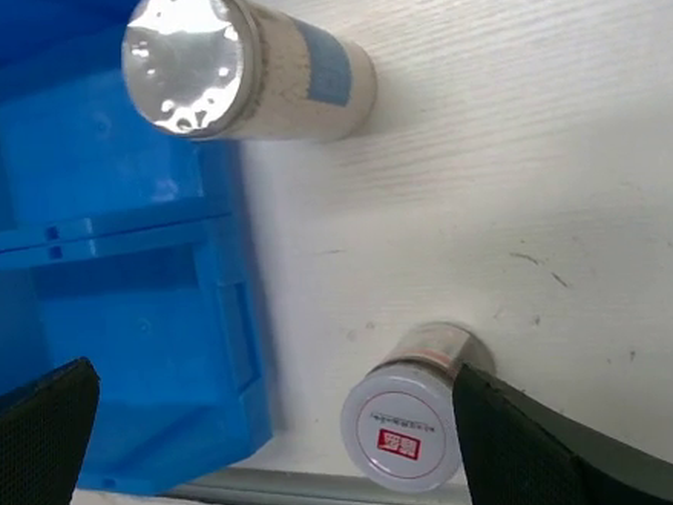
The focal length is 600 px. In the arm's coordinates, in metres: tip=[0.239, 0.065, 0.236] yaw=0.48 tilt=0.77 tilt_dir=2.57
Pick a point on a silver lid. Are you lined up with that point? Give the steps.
Silver lid: pixel (187, 48)
Where the gripper would land if lowered vertically: (461, 250)
Offset right in the picture ~ -0.077 m
Offset up in the picture ~ 0.091 m
Picture right, in the arm's axes = (cos(yaw), sin(yaw)) = (cos(0.48), sin(0.48)) = (0.887, 0.462)
Picture up, in the arm's axes = (-sin(yaw), cos(yaw)) = (-0.462, 0.887)
Move = offset right * picture right + offset up * picture up = -0.077 * (0.887, 0.462) + 0.091 * (-0.462, 0.887) = (-0.110, 0.045) m
New position = tip + move = (0.239, 0.065) + (-0.110, 0.045) = (0.129, 0.110) m
Distance to move = sqrt((-0.110)**2 + 0.045**2) = 0.119 m
Lined up (within 0.02 m)? 0.119 >= 0.02, so no
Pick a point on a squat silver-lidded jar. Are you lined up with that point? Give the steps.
Squat silver-lidded jar: pixel (218, 65)
Where the gripper would land if lowered vertically: (461, 250)
Offset right in the picture ~ -0.064 m
Offset up in the picture ~ 0.084 m
Picture right, in the arm's axes = (cos(yaw), sin(yaw)) = (cos(0.48), sin(0.48)) = (0.887, 0.462)
Picture up, in the arm's axes = (-sin(yaw), cos(yaw)) = (-0.462, 0.887)
Move = offset right * picture right + offset up * picture up = -0.064 * (0.887, 0.462) + 0.084 * (-0.462, 0.887) = (-0.096, 0.045) m
New position = tip + move = (0.239, 0.065) + (-0.096, 0.045) = (0.143, 0.110) m
Distance to move = sqrt((-0.096)**2 + 0.045**2) = 0.106 m
Lined up (within 0.02 m)? 0.106 >= 0.02, so no
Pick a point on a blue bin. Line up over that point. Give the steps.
Blue bin: pixel (154, 303)
Where the gripper would land if lowered vertically: (461, 250)
Offset right in the picture ~ -0.224 m
Offset up in the picture ~ -0.056 m
Picture right, in the arm's axes = (cos(yaw), sin(yaw)) = (cos(0.48), sin(0.48)) = (0.887, 0.462)
Picture up, in the arm's axes = (-sin(yaw), cos(yaw)) = (-0.462, 0.887)
Move = offset right * picture right + offset up * picture up = -0.224 * (0.887, 0.462) + (-0.056) * (-0.462, 0.887) = (-0.173, -0.153) m
New position = tip + move = (0.239, 0.065) + (-0.173, -0.153) = (0.066, -0.088) m
Distance to move = sqrt((-0.173)**2 + (-0.153)**2) = 0.231 m
Lined up before moving (within 0.02 m)? 0.231 >= 0.02, so no
